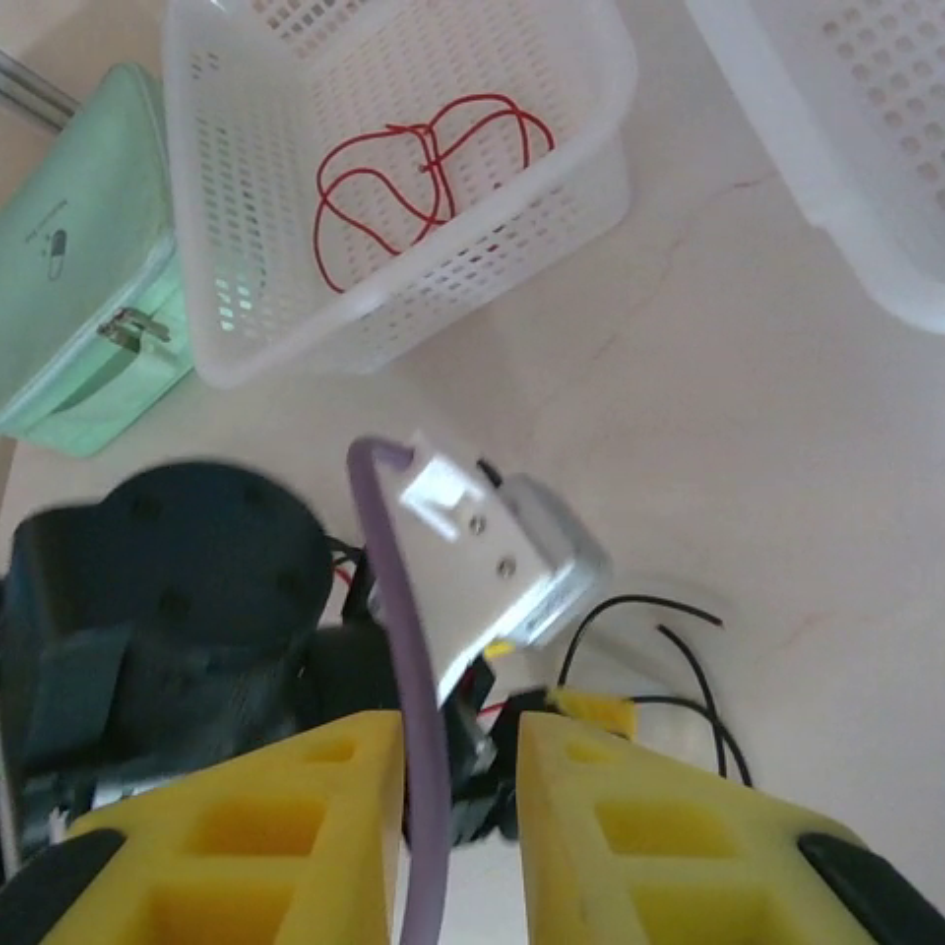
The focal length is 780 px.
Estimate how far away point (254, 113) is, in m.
0.542
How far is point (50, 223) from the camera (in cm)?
59.2
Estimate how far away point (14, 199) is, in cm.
62.9
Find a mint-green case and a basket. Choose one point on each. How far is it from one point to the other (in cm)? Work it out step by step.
Mint-green case: at (69, 280), depth ≈ 55.9 cm
Basket: at (270, 79), depth ≈ 56.9 cm
Difference across the image ≈ 20.9 cm
Depth difference = 56.9 - 55.9 = 1.0 cm
Straight-line distance = √(difference across the image² + depth difference²) = √(20.9² + 1.0²) = 20.9 cm
